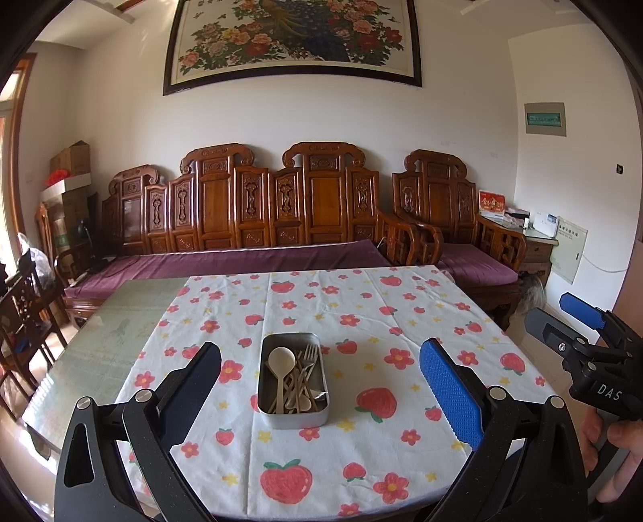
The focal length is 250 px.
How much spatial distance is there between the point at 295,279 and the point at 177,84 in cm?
161.4

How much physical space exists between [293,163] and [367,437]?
1.473 m

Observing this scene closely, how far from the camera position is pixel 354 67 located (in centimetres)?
119.1

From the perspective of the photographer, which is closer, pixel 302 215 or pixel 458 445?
pixel 458 445

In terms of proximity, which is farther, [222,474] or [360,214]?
[360,214]

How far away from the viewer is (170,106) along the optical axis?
1.179 metres

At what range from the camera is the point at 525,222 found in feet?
4.687

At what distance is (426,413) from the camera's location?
38.3cm

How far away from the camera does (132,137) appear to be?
3.979 feet

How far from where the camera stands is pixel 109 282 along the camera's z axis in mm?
1039

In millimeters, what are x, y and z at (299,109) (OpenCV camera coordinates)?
(-140, -1043, 1319)

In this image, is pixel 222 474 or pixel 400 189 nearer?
pixel 222 474

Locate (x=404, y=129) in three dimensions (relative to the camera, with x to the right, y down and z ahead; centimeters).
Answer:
(56.5, -97.8, 141.3)

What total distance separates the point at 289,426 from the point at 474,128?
84.01 inches

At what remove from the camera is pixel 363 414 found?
396 mm

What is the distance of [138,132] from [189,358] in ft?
5.723

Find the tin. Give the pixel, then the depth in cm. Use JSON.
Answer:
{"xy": [292, 380], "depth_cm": 45.7}

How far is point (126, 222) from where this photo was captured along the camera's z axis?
1389mm
